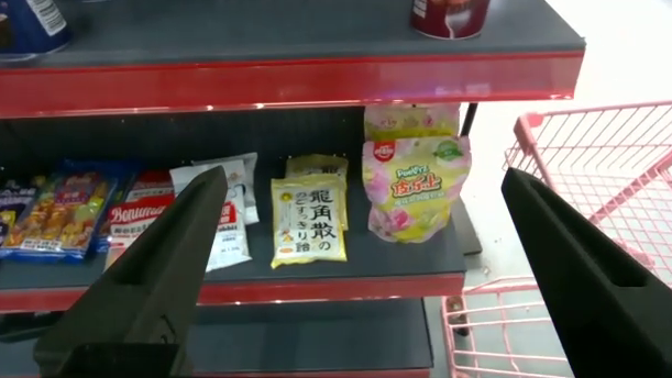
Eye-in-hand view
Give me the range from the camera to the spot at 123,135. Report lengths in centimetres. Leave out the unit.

74.7

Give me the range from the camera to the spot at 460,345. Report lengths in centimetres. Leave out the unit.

104.7

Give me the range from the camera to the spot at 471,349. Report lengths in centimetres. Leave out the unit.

103.7

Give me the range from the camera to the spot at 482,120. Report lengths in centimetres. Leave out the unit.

159.6

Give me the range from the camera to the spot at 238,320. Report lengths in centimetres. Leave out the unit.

96.4

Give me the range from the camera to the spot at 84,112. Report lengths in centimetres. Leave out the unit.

31.3

